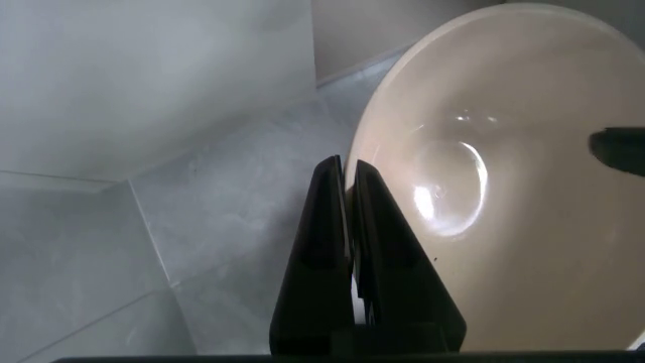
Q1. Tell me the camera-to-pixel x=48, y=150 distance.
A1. Around 0.372 m.

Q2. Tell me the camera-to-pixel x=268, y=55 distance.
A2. Around 0.396 m.

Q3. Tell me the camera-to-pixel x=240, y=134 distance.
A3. Around 0.707 m.

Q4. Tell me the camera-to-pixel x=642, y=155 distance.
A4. Around 0.125 m.

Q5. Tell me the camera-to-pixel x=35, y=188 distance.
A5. Around 0.452 m.

